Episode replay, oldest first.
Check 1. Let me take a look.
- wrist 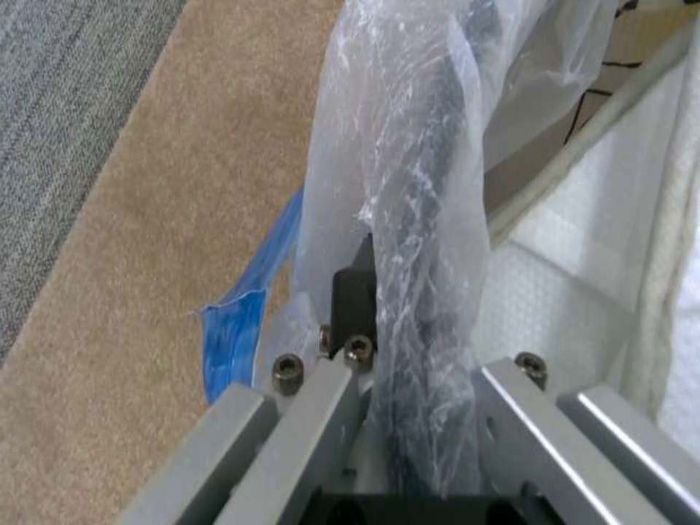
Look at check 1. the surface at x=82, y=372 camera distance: 367 millimetres
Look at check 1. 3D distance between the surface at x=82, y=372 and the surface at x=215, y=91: 273 millimetres
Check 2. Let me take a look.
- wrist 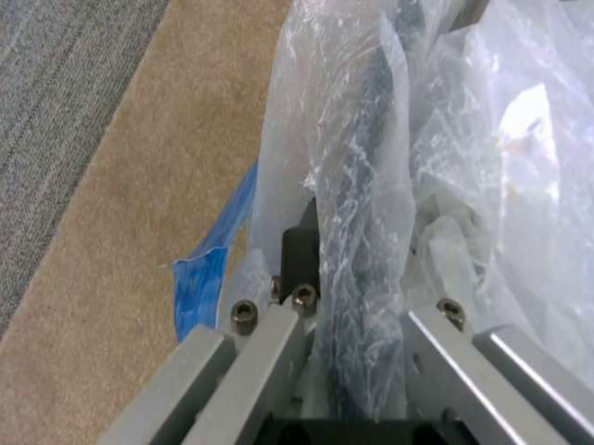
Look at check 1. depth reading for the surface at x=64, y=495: 347 millimetres
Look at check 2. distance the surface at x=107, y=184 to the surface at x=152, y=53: 159 millimetres
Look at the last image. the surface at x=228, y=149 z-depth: 421 millimetres
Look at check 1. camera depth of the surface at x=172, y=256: 389 millimetres
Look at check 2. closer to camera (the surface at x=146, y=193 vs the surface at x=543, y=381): The surface at x=543, y=381
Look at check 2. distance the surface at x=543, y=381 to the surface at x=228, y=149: 397 millimetres
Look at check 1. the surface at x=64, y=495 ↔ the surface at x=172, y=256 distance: 202 millimetres
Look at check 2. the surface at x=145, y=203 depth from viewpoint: 403 millimetres
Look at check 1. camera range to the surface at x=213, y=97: 420 millimetres
